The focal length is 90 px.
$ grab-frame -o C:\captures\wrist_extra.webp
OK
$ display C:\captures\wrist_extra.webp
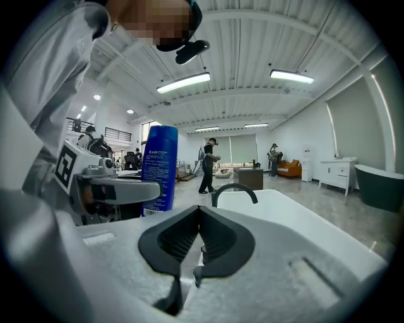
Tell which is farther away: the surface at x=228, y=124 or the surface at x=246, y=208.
surface at x=228, y=124
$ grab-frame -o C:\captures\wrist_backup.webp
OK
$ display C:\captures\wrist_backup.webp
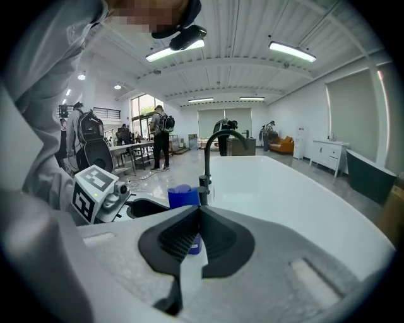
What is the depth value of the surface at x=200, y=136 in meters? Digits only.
5.45
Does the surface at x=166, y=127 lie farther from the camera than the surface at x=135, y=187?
yes
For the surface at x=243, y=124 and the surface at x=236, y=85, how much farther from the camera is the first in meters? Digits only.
1.84
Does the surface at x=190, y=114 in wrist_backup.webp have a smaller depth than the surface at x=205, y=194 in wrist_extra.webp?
no
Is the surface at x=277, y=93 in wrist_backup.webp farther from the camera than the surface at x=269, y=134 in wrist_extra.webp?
no
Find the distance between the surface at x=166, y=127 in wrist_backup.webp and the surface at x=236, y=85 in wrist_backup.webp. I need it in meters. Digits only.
3.29
